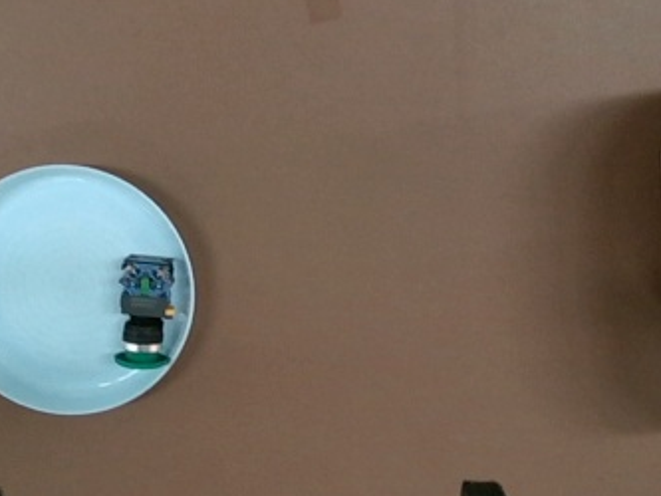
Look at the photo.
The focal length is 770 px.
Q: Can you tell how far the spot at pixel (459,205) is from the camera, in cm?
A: I'd estimate 56.7 centimeters.
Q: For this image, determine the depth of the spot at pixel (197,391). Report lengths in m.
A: About 0.583 meters.
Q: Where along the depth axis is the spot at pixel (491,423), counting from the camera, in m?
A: 0.598 meters.
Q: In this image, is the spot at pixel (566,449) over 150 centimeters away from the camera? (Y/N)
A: N.
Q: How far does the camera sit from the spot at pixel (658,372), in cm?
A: That's 59.8 centimeters.
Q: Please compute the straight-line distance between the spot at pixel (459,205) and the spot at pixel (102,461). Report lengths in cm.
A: Looks like 33.3 centimeters.
